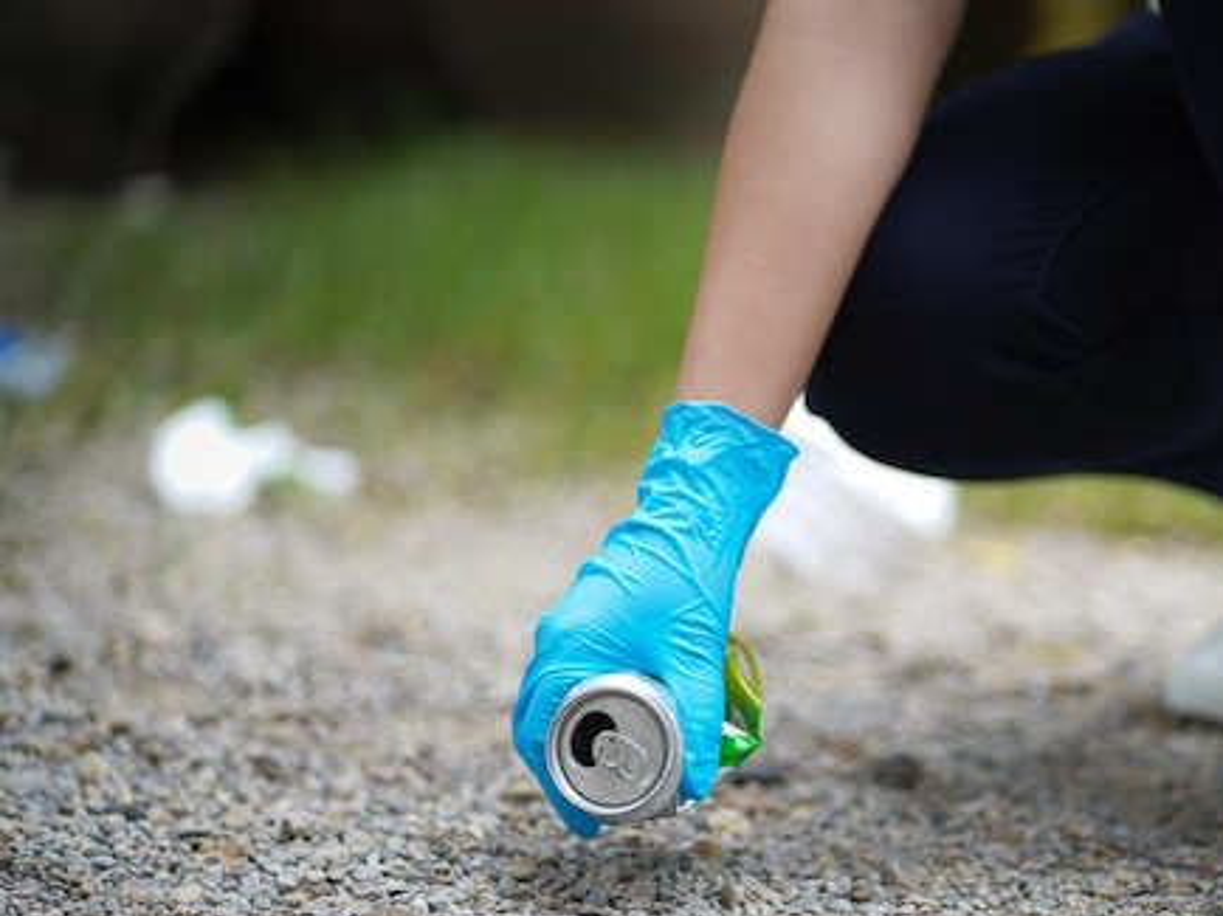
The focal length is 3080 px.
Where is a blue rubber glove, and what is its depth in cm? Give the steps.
Pixel: (660, 587)
Edges: (559, 813), (739, 412)
Size in pixels = sqrt((739 - 559)^2 + (813 - 412)^2) = 440 px
True size ≈ 18.3 cm
Distance = focal length * true size / size in pixels = 3080 * 18.3 / 440 = 128.1 cm
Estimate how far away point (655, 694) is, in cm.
124.4
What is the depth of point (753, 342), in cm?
131.4
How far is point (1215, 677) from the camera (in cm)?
163.8
